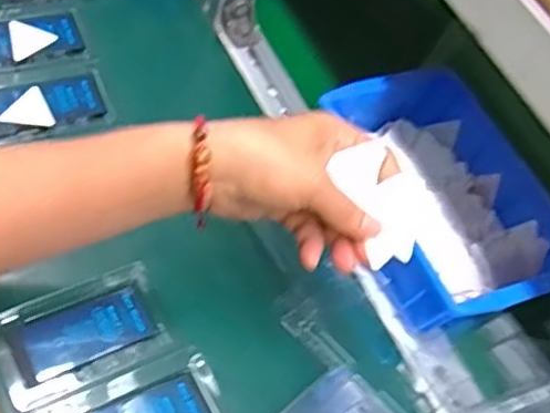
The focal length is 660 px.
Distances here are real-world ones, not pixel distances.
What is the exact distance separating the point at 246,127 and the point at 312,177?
0.05 m

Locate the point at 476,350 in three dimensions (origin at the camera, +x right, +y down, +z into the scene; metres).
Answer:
(0.144, 0.110, 0.548)

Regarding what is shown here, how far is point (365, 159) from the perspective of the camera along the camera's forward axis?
41.8 cm

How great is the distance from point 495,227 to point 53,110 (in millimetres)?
373

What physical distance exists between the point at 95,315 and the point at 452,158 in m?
0.34

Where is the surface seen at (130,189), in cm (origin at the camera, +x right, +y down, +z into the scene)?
(-8.4, -1.0, 37.6)

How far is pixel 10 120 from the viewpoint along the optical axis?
0.52 m

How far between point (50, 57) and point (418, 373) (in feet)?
1.32

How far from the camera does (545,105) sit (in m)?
0.45

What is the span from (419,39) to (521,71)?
0.54m

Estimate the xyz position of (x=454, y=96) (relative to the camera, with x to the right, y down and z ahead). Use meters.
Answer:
(0.141, -0.090, 0.620)

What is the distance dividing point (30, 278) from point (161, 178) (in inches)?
6.23

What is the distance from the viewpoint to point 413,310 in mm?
527

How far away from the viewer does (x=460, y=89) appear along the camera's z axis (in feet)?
2.03

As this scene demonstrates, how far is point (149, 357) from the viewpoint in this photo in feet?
1.52

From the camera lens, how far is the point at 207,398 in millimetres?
457

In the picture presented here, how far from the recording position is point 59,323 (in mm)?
453

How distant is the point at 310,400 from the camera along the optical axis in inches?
18.40
